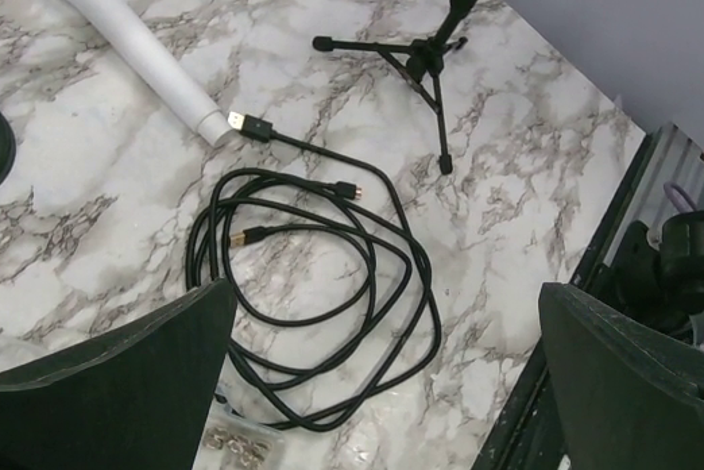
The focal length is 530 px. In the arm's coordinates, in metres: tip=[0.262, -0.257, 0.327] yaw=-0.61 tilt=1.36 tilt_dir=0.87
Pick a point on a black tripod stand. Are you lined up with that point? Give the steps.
Black tripod stand: pixel (428, 51)
Spot straight below the gripper: (251, 419)
Error right in the picture ~ 0.122 m
Error up in the picture ~ 0.353 m
Picture right, in the arm's axes = (cos(yaw), sin(yaw)) = (cos(-0.61), sin(-0.61)) = (0.820, -0.573)
Picture up, in the arm's axes = (-sin(yaw), cos(yaw)) = (0.573, 0.820)
Move = error right * picture right + error up * picture up = 0.122 * (0.820, -0.573) + 0.353 * (0.573, 0.820) = (0.302, 0.220) m
Target = tip + move = (0.262, -0.257) + (0.302, 0.220) = (0.564, -0.037) m
Length of the move = sqrt(0.302**2 + 0.220**2) = 0.374 m
Lined up (within 0.02 m)? 0.374 >= 0.02, so no
